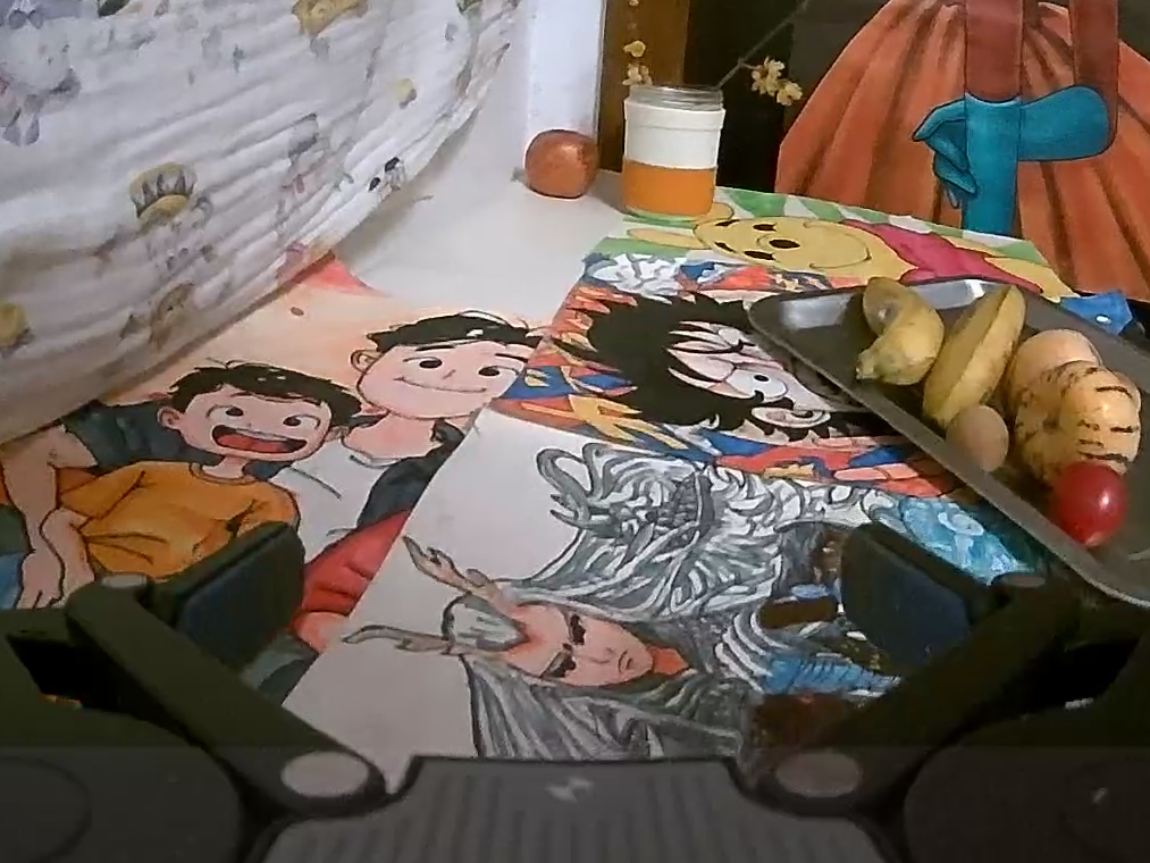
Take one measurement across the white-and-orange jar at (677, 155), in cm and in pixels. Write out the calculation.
True size ≈ 7.7 cm
Edges: (623, 151), (717, 158)
Size in pixels = sqrt((717 - 623)^2 + (158 - 151)^2) = 94 px
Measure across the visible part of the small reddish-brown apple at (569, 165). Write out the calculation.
True size ≈ 6.3 cm
Edges: (525, 157), (596, 171)
Size in pixels = sqrt((596 - 525)^2 + (171 - 157)^2) = 72 px
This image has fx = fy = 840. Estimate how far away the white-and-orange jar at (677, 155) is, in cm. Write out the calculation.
Depth = focal length * true size / size in pixels = 840 * 7.7 / 94 = 68.8 cm
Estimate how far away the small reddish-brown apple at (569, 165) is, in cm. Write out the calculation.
Depth = focal length * true size / size in pixels = 840 * 6.3 / 72 = 73.5 cm
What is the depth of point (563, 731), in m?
0.175
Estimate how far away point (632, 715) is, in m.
0.182
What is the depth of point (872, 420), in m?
0.355
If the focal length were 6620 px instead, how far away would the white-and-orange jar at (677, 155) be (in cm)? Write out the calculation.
Depth = focal length * true size / size in pixels = 6620 * 7.7 / 94 = 542.3 cm
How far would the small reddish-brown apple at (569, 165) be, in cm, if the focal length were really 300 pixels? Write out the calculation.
Depth = focal length * true size / size in pixels = 300 * 6.3 / 72 = 26.2 cm
